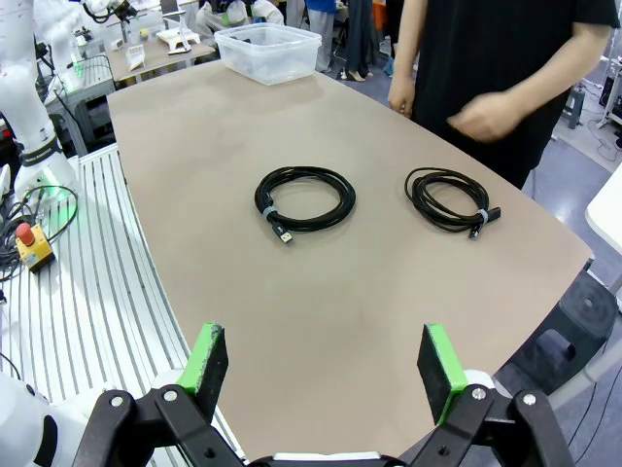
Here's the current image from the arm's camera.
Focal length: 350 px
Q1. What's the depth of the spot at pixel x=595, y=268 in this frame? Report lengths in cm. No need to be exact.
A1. Maybe 152 cm.

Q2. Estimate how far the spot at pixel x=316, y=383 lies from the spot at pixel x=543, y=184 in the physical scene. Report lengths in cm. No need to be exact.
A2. Estimated: 239 cm.

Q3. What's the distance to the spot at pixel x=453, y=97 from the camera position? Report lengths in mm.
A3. Estimated at 706 mm.

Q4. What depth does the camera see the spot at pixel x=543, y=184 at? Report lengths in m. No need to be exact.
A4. I'd estimate 2.04 m.

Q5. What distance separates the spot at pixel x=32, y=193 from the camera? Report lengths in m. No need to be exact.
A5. The camera is 0.74 m from the spot at pixel x=32, y=193.

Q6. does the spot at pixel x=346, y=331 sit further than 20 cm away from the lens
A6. Yes.

